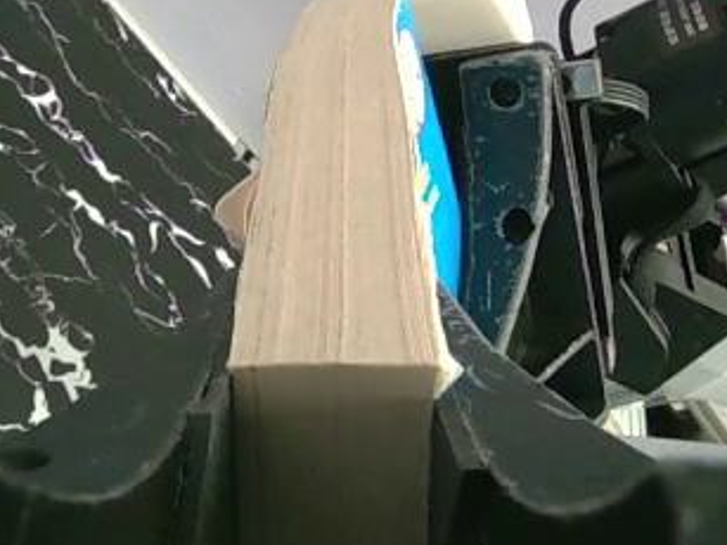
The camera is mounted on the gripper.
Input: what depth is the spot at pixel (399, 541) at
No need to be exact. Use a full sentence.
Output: In this image, the depth of the spot at pixel (399, 541) is roughly 4 inches.
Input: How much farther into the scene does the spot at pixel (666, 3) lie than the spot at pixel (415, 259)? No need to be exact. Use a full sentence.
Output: How much farther the spot at pixel (666, 3) is than the spot at pixel (415, 259) from the camera: 7 inches.
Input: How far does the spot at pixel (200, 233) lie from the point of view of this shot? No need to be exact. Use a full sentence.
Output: Looking through the camera, the spot at pixel (200, 233) is about 24 inches away.
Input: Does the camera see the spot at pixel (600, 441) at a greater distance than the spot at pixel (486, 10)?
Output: no
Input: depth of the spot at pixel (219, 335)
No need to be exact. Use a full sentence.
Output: Along the camera's viewing axis, the spot at pixel (219, 335) is 4 inches out.
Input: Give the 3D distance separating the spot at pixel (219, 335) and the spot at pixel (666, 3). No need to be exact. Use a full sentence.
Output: Going straight from the spot at pixel (219, 335) to the spot at pixel (666, 3) covers 9 inches.
